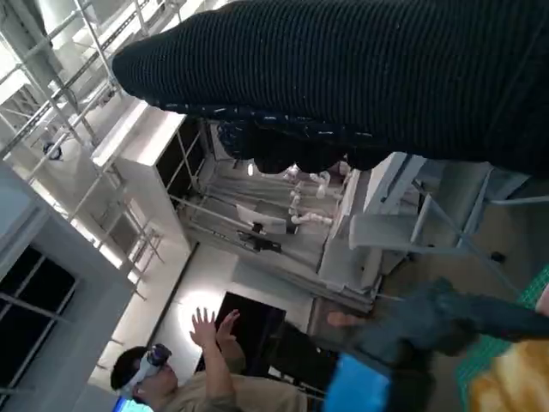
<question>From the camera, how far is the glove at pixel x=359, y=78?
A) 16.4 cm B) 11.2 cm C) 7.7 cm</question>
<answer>C</answer>
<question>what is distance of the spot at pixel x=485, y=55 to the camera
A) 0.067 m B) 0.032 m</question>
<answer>A</answer>
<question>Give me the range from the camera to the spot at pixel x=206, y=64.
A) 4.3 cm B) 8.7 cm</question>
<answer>B</answer>
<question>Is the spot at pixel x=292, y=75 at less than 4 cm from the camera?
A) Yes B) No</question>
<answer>B</answer>
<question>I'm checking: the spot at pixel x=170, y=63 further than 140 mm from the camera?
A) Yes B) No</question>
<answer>B</answer>
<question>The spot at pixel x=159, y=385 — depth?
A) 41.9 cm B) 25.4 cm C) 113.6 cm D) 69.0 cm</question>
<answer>C</answer>
